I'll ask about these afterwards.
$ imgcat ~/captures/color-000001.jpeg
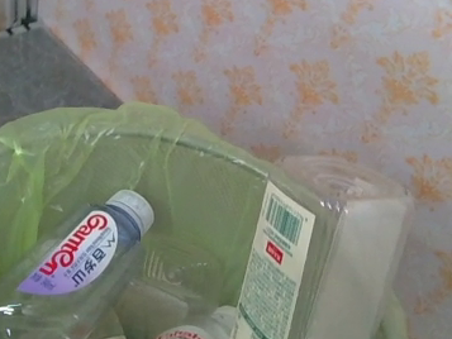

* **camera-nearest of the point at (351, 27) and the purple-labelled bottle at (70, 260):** purple-labelled bottle at (70, 260)
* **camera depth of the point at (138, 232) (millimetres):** 315
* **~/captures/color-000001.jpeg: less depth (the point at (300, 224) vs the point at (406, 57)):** point at (300, 224)
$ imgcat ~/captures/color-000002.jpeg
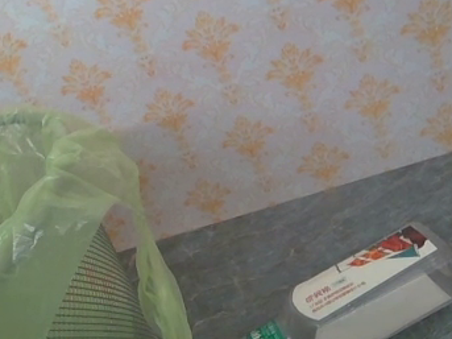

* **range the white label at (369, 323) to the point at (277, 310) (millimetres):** 109
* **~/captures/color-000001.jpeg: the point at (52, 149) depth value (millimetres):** 278
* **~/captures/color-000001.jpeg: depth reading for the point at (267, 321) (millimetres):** 242
